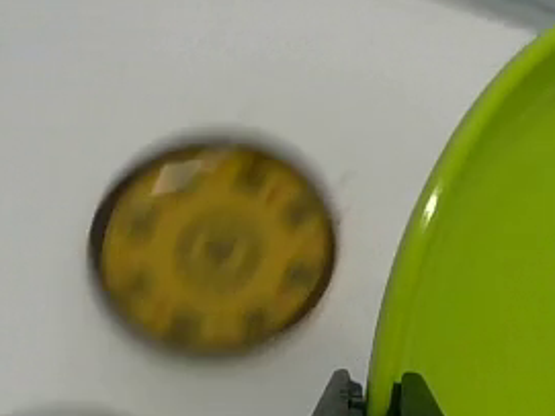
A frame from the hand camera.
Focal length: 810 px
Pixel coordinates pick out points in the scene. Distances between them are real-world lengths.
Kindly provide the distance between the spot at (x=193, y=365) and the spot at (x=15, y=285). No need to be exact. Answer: roughly 12 cm
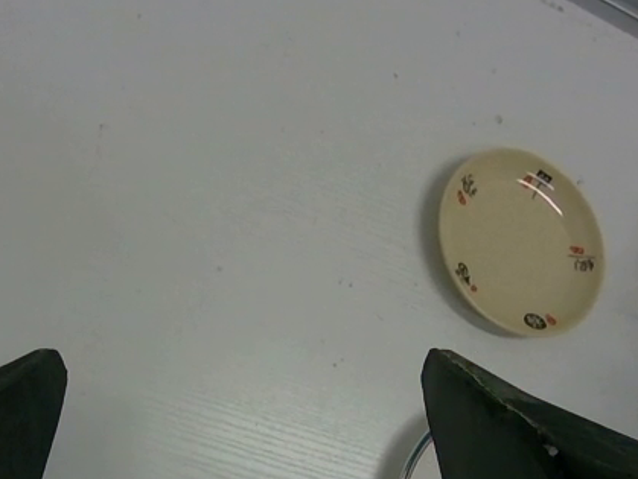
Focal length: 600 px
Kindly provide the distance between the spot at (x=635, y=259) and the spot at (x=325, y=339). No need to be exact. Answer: roughly 29 cm
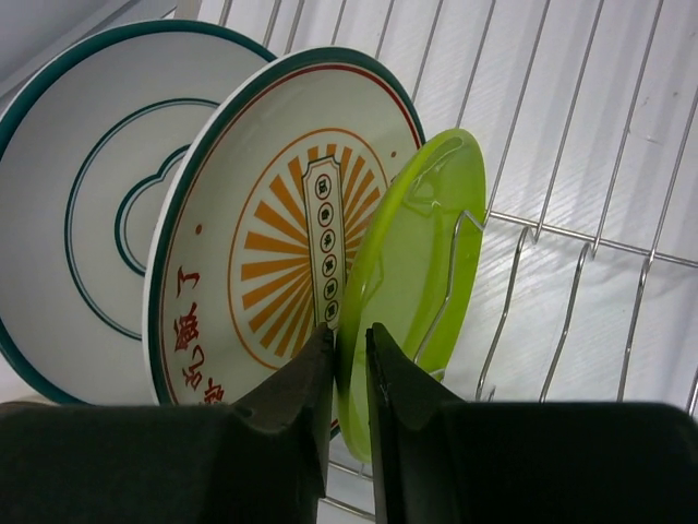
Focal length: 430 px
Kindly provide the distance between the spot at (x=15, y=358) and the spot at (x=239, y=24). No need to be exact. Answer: roughly 26 cm
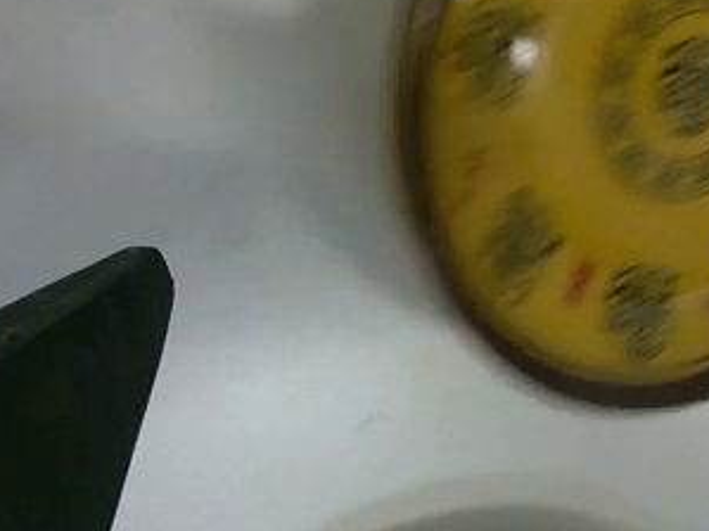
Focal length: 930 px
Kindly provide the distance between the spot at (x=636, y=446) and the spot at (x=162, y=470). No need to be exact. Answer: roughly 13 cm
